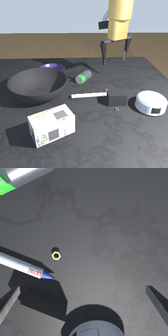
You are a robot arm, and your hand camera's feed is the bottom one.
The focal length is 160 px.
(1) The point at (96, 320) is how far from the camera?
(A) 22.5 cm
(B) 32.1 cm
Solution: A
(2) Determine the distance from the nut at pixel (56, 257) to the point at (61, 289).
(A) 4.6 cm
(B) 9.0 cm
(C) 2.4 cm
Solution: A
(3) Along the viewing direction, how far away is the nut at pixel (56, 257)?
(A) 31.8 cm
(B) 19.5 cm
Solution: B
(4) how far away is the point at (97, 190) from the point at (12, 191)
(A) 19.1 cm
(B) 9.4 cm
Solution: B
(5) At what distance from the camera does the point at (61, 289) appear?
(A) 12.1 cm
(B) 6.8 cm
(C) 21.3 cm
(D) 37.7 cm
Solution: C
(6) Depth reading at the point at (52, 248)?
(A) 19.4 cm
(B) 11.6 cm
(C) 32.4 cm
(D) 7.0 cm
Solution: A
